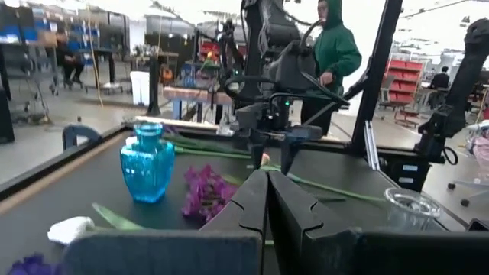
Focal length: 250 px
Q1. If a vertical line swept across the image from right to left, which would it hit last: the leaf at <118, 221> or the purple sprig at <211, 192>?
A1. The leaf.

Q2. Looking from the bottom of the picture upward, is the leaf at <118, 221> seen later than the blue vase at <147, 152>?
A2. No.

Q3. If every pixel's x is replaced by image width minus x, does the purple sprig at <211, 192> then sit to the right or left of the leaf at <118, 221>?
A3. Left.

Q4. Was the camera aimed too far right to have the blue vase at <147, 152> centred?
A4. Yes.

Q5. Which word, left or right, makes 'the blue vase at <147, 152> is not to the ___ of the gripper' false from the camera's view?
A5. Left.

